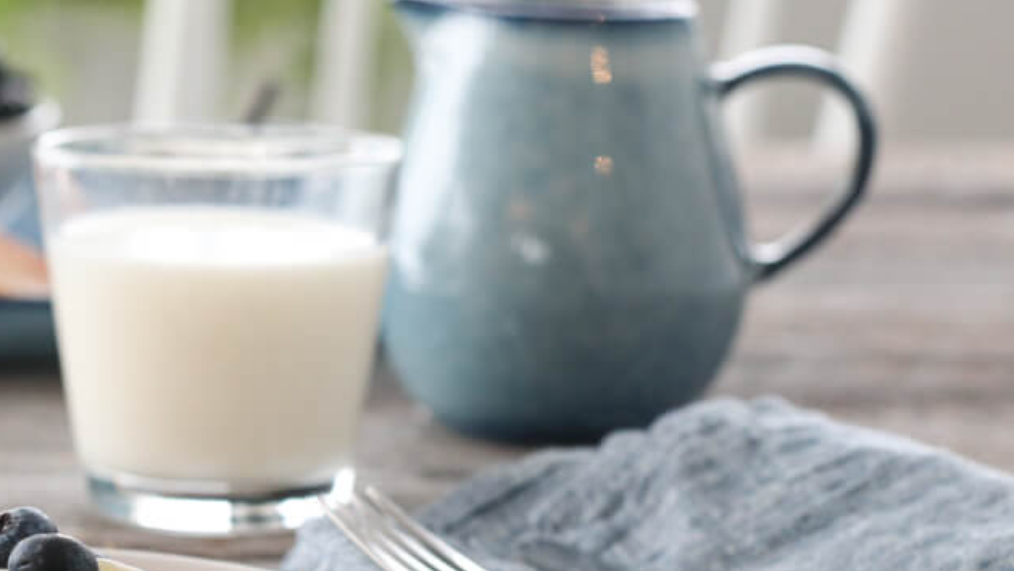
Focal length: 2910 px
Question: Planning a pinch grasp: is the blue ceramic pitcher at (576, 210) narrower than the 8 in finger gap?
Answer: Yes

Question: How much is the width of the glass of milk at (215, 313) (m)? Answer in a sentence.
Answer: In reality, the glass of milk at (215, 313) is 0.079 m wide.

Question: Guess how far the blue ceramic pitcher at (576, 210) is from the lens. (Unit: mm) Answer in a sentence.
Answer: In this image, the depth of the blue ceramic pitcher at (576, 210) is roughly 761 mm.

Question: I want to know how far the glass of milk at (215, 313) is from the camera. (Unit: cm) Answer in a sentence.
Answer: The estimated depth of the glass of milk at (215, 313) from the camera is 70.4 cm.

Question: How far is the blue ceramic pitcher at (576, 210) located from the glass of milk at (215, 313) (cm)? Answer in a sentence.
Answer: The distance from the blue ceramic pitcher at (576, 210) to the glass of milk at (215, 313) is 11.4 cm.

